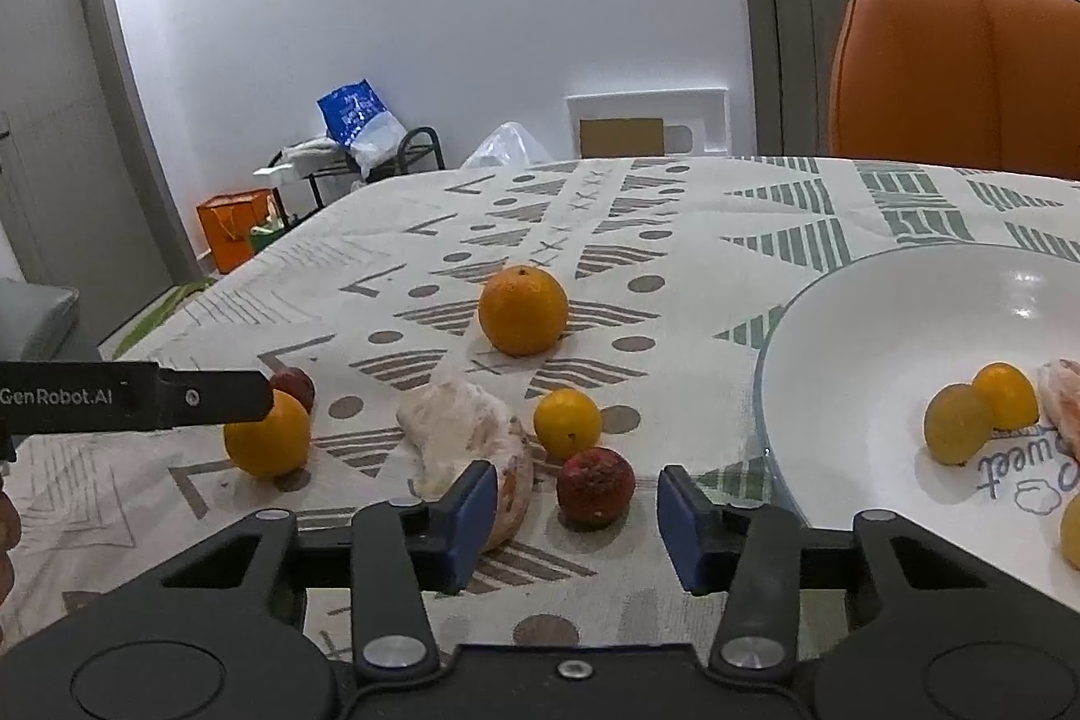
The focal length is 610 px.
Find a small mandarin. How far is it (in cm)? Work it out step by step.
Position in the image: (567, 423)
Edge pixels: (536, 437), (598, 407)
Span in pixels = sqrt((598 - 536)^2 + (437 - 407)^2) = 69 px
True span: about 2.5 cm
Distance = focal length * true span / span in pixels = 610 * 2.5 / 69 = 22.1 cm
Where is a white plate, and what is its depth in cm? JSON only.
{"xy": [869, 313], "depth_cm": 22.2}
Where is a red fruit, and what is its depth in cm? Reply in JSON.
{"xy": [594, 484], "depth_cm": 18.7}
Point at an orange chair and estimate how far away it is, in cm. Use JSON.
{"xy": [999, 83], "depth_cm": 56.5}
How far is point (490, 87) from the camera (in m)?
1.750
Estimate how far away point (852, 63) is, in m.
0.556
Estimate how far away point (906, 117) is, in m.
0.568
